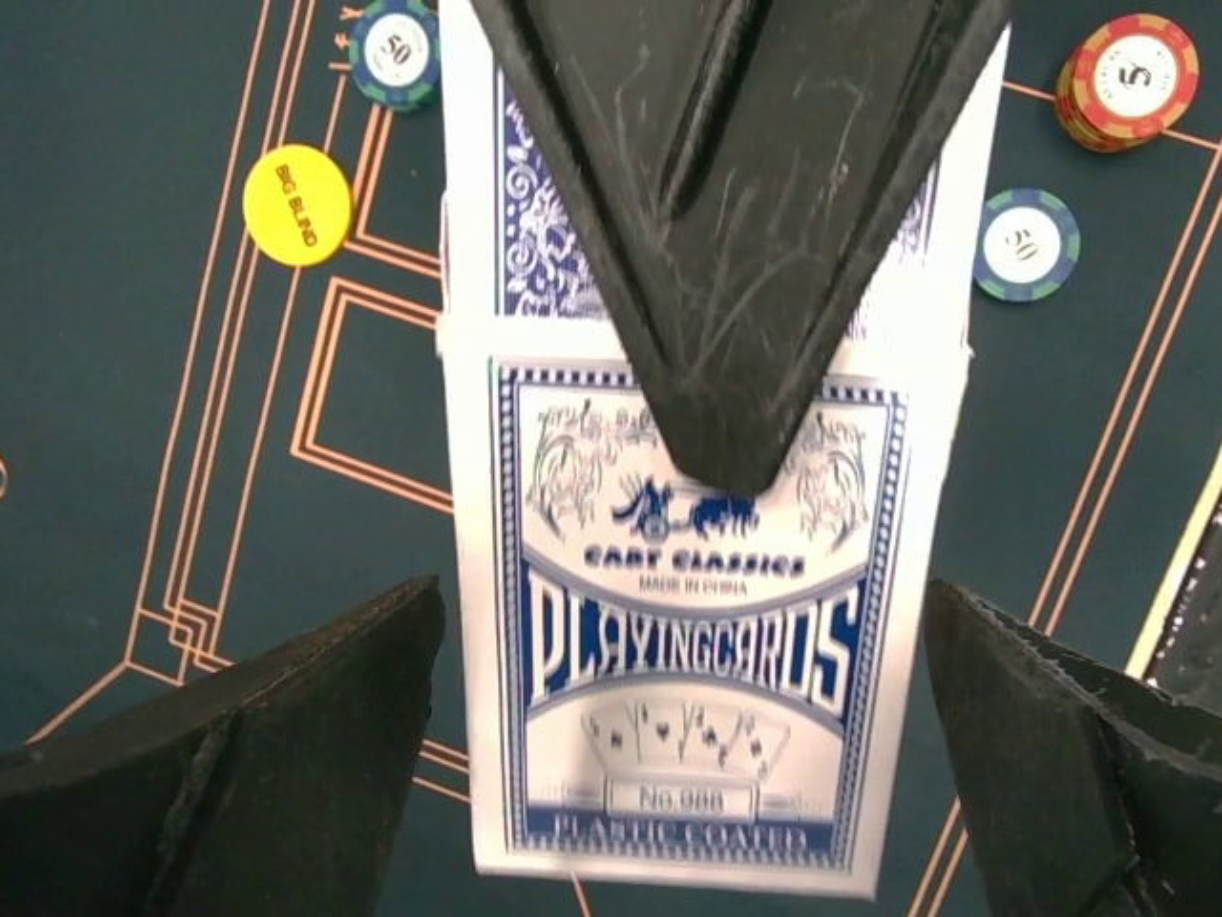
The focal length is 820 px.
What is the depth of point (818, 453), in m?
0.105
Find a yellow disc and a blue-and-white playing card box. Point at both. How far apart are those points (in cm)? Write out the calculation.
Yellow disc: pixel (296, 203), depth: about 33.4 cm
Blue-and-white playing card box: pixel (678, 652), depth: about 11.3 cm
Offset across the image: about 21.6 cm
Depth offset = 33.4 - 11.3 = 22.1 cm
Total distance = sqrt(offset across the image^2 + depth offset^2) = sqrt(21.6^2 + 22.1^2) = 30.9 cm
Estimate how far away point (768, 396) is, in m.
0.095
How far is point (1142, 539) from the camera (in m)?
0.309
